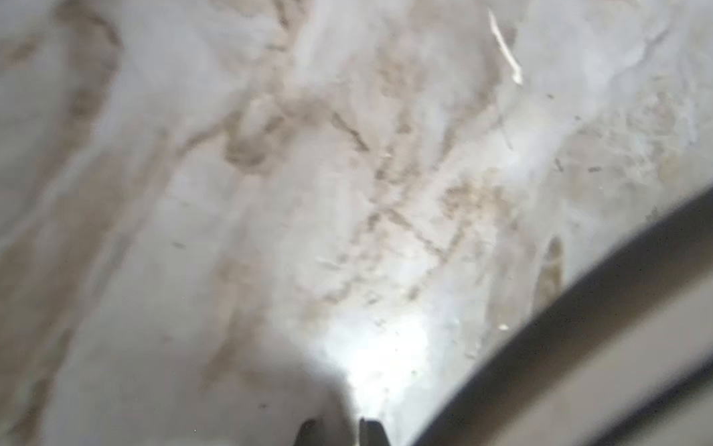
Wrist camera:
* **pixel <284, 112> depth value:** 3.6 inches.
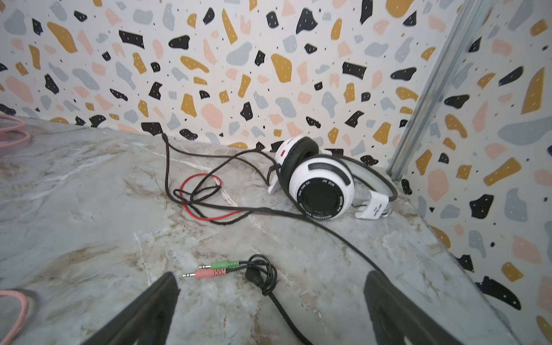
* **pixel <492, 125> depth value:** 12.7 inches.
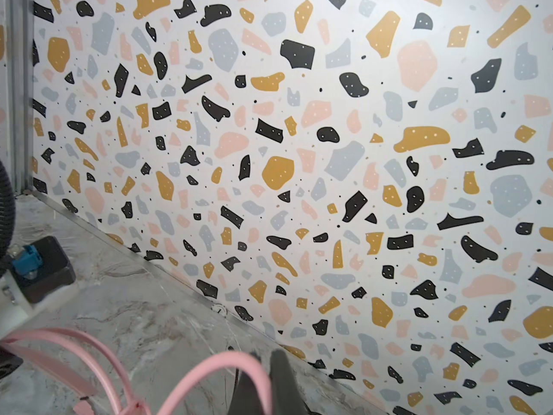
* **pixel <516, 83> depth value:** 16.0 inches.
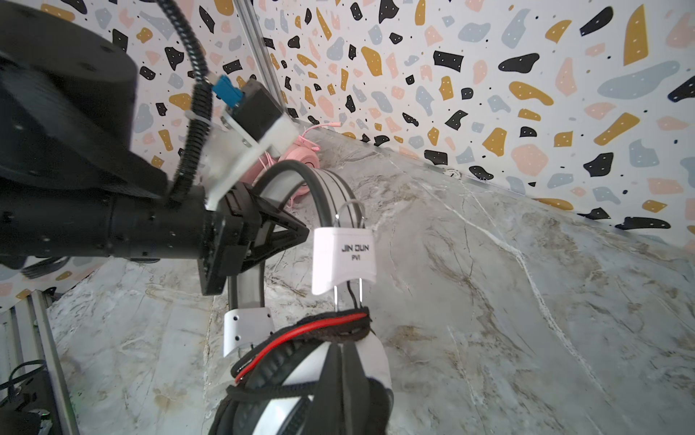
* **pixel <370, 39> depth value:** 19.5 inches.
